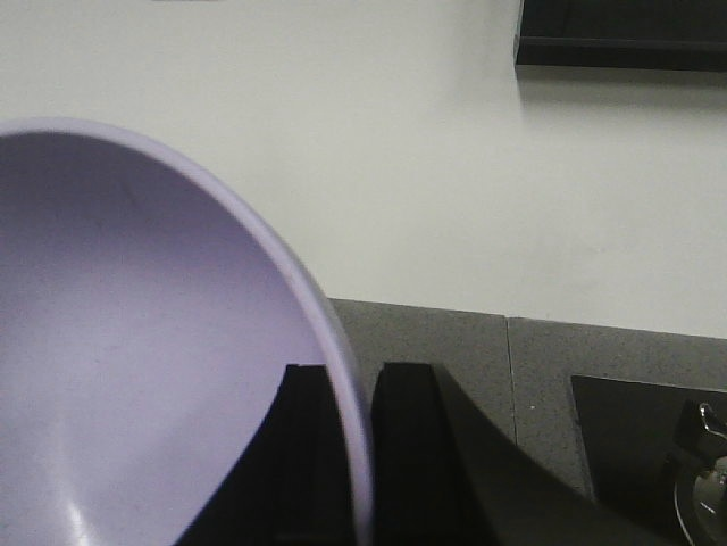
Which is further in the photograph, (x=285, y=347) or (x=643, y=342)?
(x=643, y=342)

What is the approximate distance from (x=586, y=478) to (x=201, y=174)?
0.485m

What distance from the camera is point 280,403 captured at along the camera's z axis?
9.8 centimetres

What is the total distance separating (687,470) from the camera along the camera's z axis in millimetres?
482

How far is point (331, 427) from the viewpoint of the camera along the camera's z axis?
0.091m

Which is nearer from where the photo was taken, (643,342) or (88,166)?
(88,166)

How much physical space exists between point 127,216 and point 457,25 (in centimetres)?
49.4

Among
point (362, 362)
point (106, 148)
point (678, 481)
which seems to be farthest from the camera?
point (362, 362)

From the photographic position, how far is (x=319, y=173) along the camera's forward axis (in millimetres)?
656

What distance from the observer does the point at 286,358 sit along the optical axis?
5.67 inches

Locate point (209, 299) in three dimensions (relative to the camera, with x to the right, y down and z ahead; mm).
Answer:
(-42, 12, 150)

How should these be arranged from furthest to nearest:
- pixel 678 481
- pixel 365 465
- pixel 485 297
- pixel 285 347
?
pixel 485 297
pixel 678 481
pixel 285 347
pixel 365 465

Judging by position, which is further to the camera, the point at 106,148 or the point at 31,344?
the point at 31,344

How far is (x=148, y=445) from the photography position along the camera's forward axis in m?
0.160

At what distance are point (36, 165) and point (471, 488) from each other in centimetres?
11.1

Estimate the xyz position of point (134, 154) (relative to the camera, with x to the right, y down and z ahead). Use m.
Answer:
(-0.047, -0.020, 0.116)

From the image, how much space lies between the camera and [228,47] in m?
0.610

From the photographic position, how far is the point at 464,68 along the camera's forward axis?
0.574m

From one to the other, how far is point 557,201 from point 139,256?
21.49 inches

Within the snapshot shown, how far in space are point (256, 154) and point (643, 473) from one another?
1.661 feet

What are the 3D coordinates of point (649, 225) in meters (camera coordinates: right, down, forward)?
(0.306, -0.030, 0.613)

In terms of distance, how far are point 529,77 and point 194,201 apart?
0.509m

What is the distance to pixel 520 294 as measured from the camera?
680mm
